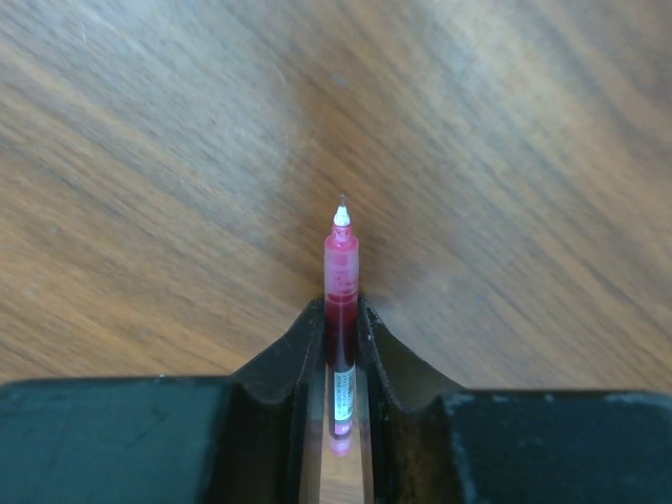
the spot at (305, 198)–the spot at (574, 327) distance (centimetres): 11
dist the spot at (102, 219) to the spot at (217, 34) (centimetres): 7
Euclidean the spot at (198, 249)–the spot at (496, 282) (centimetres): 10
